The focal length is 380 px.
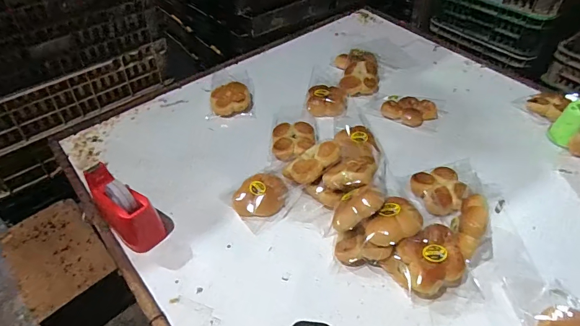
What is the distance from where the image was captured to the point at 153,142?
3.192 feet

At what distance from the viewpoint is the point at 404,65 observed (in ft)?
3.98

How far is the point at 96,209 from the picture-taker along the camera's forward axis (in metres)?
0.83

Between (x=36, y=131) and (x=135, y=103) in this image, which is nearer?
(x=36, y=131)

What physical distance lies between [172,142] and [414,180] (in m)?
0.59

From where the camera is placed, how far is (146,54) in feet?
3.47

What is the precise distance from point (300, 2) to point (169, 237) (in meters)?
0.96

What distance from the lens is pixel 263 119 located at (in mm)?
1010

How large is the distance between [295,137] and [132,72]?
0.50 meters

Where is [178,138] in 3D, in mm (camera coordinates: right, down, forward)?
(-283, -62, 978)

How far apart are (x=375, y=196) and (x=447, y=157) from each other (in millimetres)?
314

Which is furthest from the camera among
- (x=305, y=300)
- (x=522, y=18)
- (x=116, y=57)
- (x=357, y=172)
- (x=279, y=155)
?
(x=522, y=18)

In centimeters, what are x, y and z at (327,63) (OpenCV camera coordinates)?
(11.5, -30.6, 117.9)

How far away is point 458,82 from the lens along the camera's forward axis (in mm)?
1152

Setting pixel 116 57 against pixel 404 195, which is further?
pixel 116 57

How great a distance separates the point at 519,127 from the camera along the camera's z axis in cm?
100.0

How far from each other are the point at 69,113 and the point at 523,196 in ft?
3.65

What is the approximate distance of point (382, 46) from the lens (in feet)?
4.15

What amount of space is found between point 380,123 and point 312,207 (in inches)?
13.48

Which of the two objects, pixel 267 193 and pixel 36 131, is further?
pixel 36 131

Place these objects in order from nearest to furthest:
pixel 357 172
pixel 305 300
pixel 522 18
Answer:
pixel 305 300, pixel 357 172, pixel 522 18

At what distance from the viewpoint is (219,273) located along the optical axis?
0.73m

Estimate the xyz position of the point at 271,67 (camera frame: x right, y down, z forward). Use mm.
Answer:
(-56, -290, 1170)
